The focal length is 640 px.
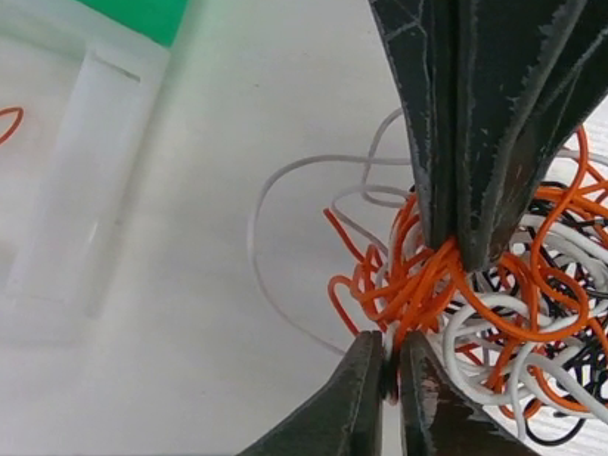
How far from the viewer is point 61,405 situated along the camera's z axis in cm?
28.7

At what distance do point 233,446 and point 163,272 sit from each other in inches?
3.18

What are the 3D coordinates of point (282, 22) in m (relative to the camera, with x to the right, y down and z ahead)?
(-0.008, -0.088, 0.285)

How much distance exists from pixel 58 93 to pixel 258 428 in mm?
167

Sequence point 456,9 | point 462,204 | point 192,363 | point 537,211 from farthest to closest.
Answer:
point 192,363
point 537,211
point 462,204
point 456,9

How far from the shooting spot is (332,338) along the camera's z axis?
27.4 cm

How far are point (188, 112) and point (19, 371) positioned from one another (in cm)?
13.3

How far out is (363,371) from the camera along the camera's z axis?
0.371ft

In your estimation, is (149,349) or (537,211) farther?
(149,349)

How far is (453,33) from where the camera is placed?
93 millimetres

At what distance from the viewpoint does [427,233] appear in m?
0.129

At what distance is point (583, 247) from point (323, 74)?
16.5cm

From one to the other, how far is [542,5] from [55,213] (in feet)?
0.700

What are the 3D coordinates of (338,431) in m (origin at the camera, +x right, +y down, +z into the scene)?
(0.005, 0.028, 0.086)

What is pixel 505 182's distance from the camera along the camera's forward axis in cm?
11.3

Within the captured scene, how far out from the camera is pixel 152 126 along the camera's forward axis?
290 millimetres

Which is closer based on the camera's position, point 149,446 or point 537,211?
point 537,211

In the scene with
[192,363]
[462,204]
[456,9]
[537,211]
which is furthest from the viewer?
[192,363]

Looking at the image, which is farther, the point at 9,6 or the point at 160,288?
the point at 160,288

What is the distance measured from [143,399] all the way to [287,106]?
14.0 centimetres

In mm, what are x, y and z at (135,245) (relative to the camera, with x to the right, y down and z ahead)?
(-71, 8, 288)

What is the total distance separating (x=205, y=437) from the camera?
278 mm

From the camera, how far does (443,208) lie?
12.1cm
